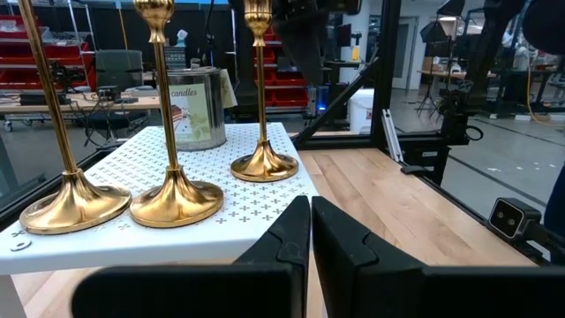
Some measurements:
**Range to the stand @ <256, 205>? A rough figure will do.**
I'd say 0.22 meters.

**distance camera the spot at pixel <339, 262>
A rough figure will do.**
The camera is 0.07 meters from the spot at pixel <339, 262>.

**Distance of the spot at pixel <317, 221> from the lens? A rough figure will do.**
0.09 meters from the camera.

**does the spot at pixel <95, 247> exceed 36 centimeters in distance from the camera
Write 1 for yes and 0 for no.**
0

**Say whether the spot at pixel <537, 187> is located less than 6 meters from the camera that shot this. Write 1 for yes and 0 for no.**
1

